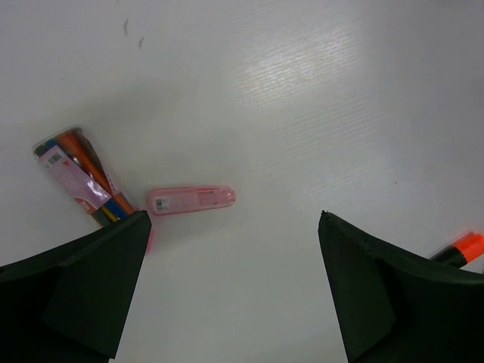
The depth of the pink eraser stick is 29.0 cm.
Physically, the pink eraser stick is about 8.5 cm in length.
A gripper closing on the pink eraser stick needs an opening of about 2.5 cm.
